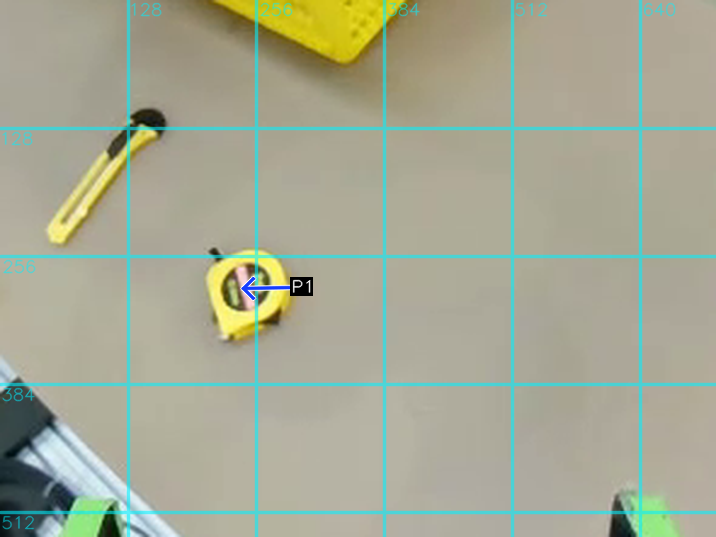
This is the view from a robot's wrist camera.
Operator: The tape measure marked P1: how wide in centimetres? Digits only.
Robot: 6.1
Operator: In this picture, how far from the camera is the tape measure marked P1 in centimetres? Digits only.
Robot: 64.6
